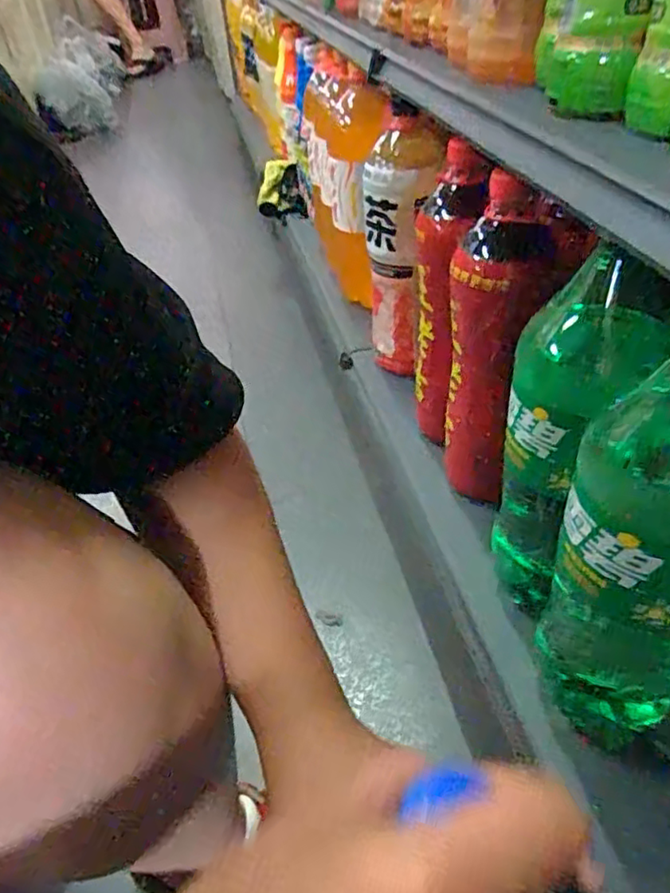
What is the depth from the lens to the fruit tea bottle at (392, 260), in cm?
74.4
